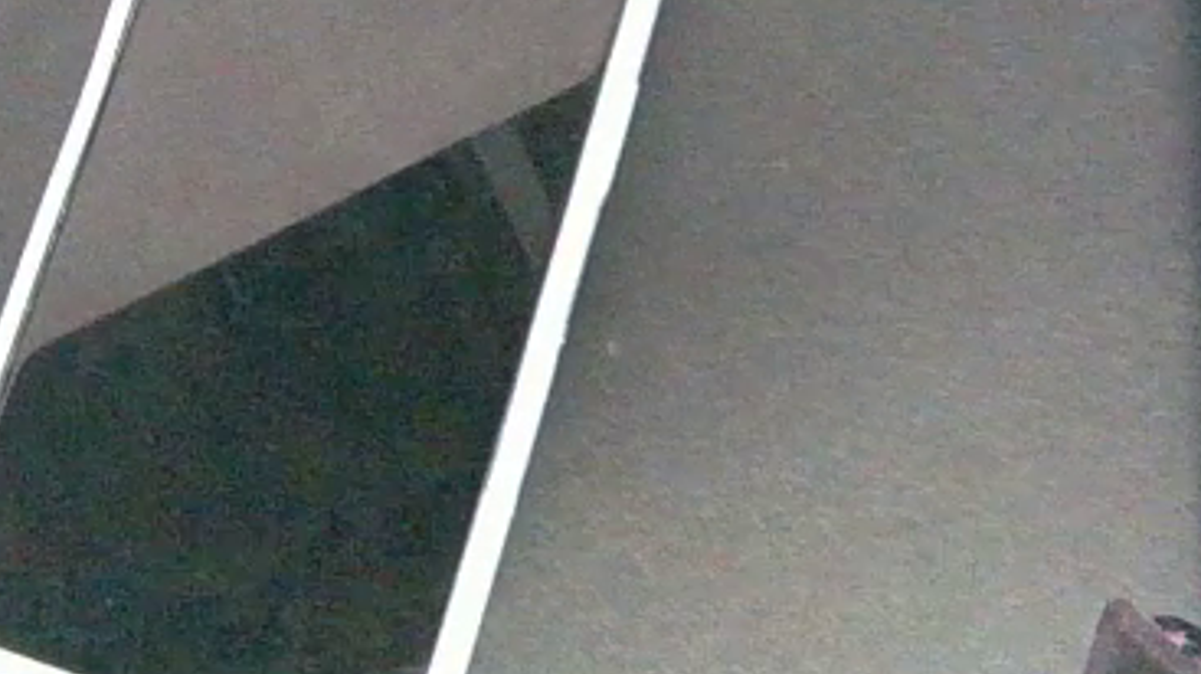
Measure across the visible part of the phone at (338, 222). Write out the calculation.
Actual size ≈ 7.6 cm
Edge pixels: (69, 133), (572, 300)
Size in the image = √((572 - 69)² + (300 - 133)²) = 530 px
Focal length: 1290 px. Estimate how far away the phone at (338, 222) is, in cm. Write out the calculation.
Distance = focal length × actual size / size in the image = 1290 × 7.6 / 530 = 18.5 cm
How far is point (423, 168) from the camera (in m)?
0.18
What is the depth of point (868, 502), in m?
0.18
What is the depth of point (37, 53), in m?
0.20
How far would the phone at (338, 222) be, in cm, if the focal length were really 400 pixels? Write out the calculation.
Distance = focal length × actual size / size in the image = 400 × 7.6 / 530 = 5.7 cm
